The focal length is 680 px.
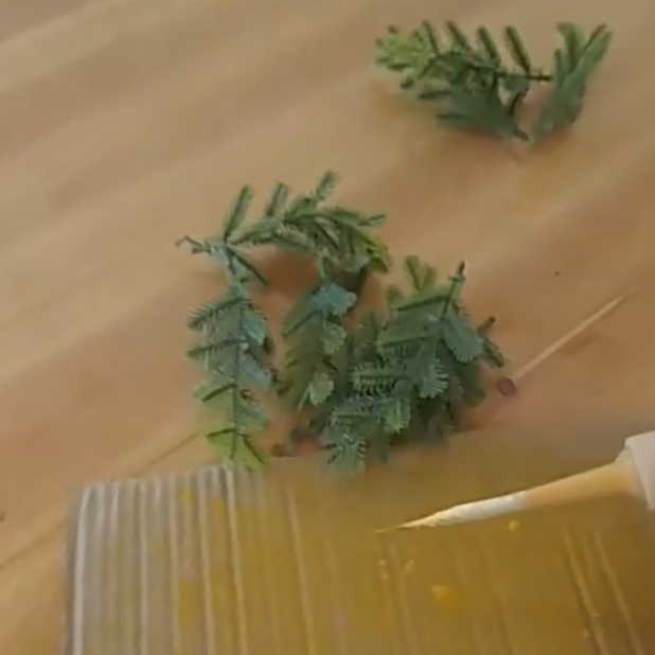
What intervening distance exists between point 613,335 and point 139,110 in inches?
14.59

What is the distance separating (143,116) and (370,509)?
353mm

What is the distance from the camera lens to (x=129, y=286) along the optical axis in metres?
0.430

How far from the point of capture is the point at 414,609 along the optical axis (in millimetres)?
306

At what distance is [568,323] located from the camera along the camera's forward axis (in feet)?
1.350

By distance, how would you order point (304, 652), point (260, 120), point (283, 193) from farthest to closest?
point (260, 120), point (283, 193), point (304, 652)

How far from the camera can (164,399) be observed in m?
0.377

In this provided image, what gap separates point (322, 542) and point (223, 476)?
6.2 centimetres

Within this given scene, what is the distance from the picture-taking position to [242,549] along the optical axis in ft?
1.055

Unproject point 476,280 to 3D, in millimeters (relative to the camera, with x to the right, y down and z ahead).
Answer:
(91, -28, 433)

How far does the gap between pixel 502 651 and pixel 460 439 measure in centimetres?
10.7

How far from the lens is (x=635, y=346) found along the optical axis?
399mm

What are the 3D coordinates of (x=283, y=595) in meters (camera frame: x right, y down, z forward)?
(-0.021, 0.125, 0.309)

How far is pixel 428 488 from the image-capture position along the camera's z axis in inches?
13.36

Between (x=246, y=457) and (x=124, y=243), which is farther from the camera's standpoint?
(x=124, y=243)

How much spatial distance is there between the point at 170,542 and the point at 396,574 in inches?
4.35

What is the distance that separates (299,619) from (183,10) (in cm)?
50.3

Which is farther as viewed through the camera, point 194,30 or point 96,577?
point 194,30

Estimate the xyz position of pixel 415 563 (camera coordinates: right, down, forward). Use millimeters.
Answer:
(42, 112, 317)

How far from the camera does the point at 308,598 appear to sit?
1.012 ft

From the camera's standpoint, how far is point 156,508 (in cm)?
33.4

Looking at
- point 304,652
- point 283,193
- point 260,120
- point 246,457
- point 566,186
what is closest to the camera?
point 304,652

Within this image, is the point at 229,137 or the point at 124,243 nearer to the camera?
the point at 124,243
